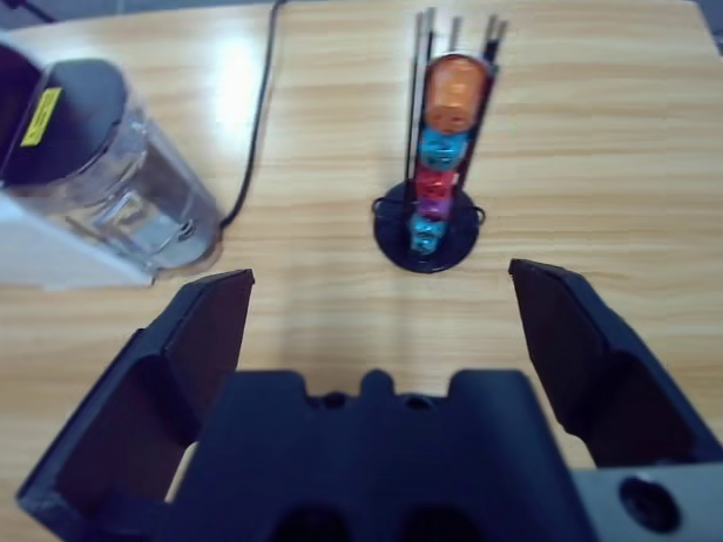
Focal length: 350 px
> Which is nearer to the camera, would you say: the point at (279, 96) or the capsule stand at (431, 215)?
The capsule stand at (431, 215) is closer to the camera.
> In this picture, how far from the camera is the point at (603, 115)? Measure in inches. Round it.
Looks like 16 inches.
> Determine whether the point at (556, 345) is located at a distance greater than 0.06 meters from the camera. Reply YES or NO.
YES
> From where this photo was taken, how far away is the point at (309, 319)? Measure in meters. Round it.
0.34 meters, roughly.
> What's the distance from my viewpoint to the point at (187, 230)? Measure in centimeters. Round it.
33 centimeters.
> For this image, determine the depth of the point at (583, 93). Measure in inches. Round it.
Maybe 17 inches.
